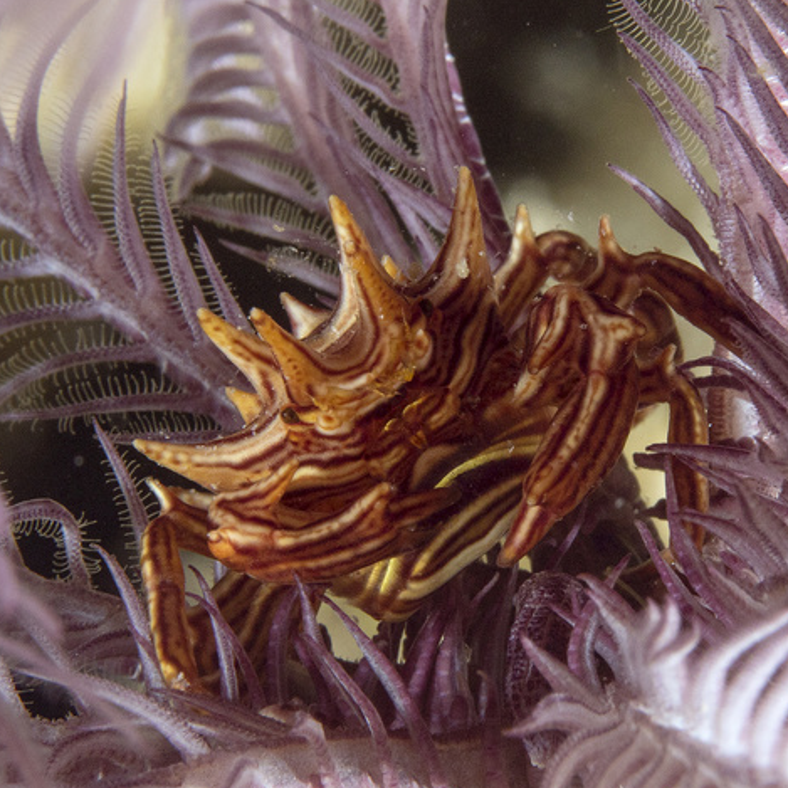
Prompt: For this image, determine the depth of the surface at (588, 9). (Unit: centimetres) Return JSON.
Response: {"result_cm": 4.5}

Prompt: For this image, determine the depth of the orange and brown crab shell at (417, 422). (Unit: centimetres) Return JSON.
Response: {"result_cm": 3.8}

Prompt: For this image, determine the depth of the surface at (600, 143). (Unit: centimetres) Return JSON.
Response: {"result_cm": 4.7}

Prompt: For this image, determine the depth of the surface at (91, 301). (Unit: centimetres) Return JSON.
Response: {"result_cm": 4.4}

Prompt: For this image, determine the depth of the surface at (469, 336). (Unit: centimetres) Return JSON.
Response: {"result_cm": 3.8}

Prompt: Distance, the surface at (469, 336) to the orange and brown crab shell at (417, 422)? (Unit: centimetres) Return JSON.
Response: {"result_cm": 0.3}

